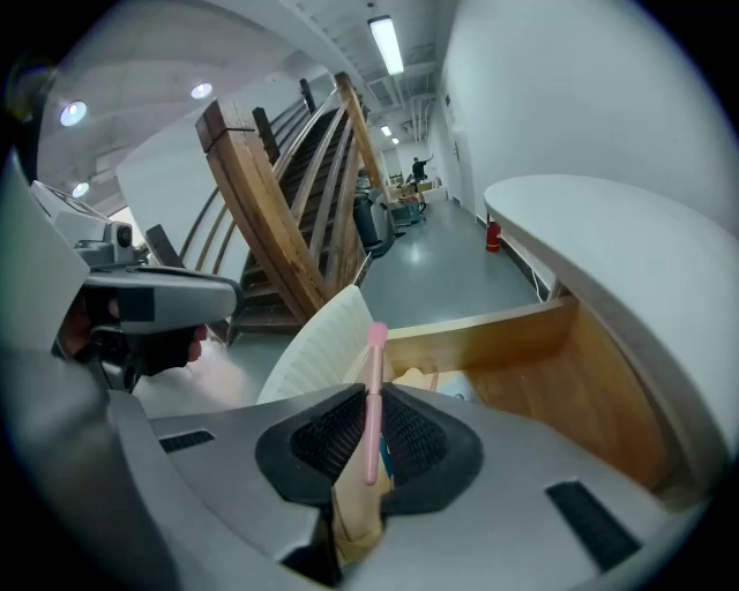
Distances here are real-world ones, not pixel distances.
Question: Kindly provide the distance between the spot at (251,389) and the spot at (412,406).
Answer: roughly 141.3 centimetres

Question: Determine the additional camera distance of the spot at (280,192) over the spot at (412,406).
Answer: roughly 51.5 centimetres

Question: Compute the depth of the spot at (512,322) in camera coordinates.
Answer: roughly 17.6 centimetres

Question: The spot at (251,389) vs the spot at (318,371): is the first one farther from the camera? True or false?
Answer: true

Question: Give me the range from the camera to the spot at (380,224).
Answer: roughly 193.0 centimetres

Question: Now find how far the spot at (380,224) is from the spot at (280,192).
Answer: roughly 147.9 centimetres

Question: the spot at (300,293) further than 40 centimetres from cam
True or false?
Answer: true

